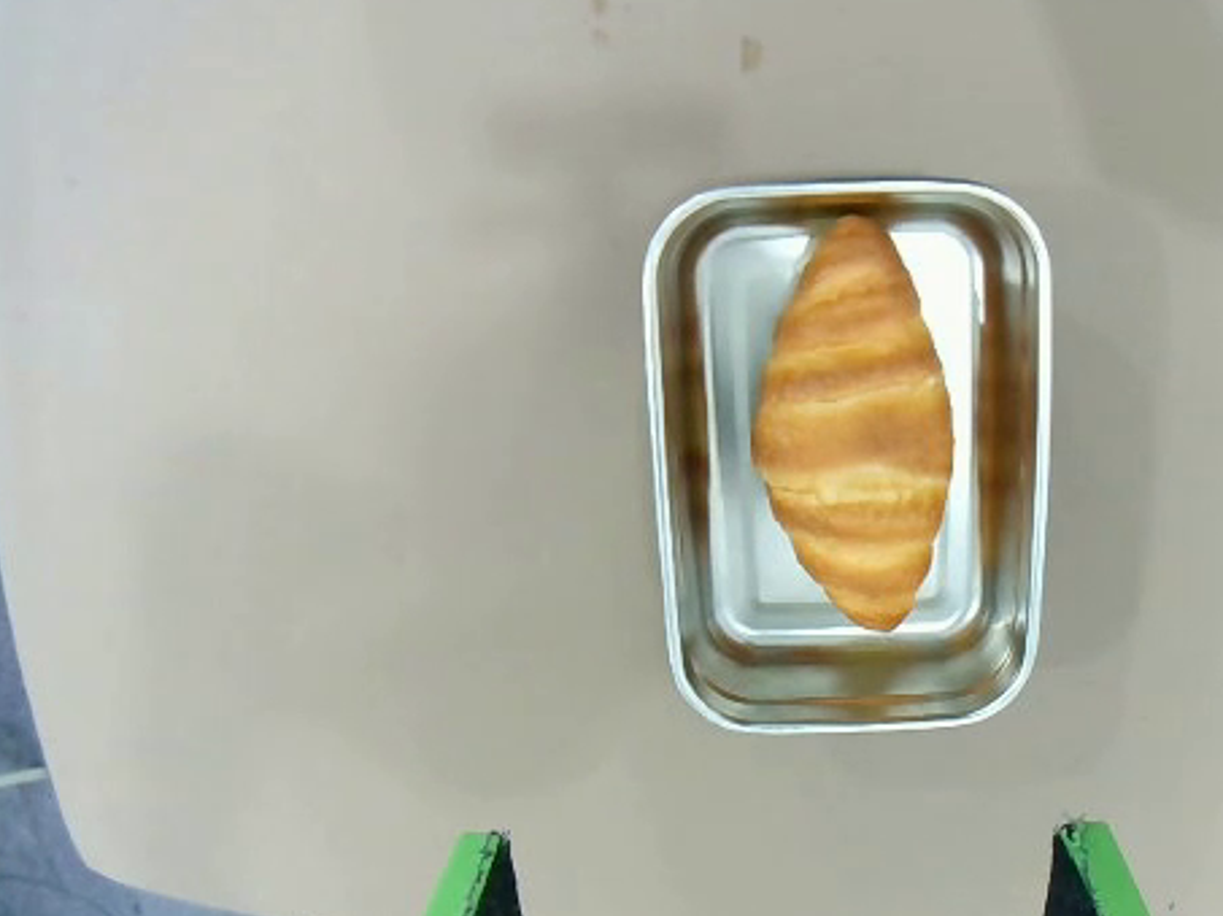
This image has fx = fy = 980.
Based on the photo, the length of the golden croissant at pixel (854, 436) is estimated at 12.3 centimeters.
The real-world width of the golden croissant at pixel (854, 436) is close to 6.6 centimeters.
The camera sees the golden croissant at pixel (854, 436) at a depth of 31.1 centimeters.
